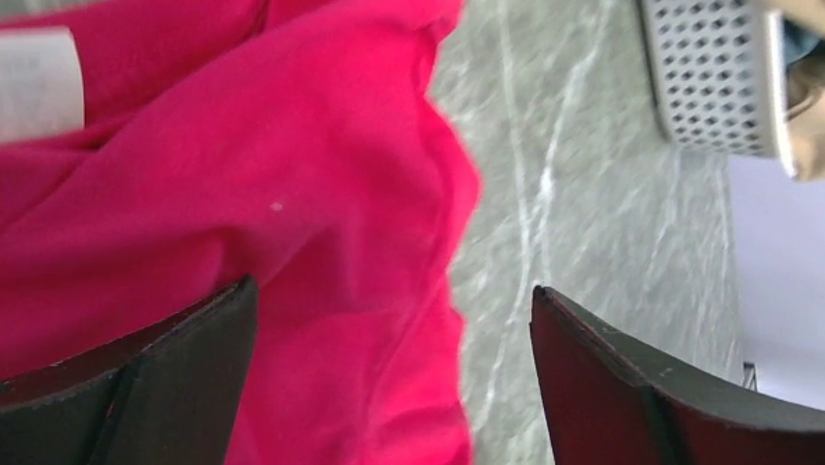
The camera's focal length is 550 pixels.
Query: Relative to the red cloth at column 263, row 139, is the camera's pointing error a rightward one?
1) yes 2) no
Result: 1) yes
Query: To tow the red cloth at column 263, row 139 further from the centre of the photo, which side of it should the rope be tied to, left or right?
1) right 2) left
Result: 2) left
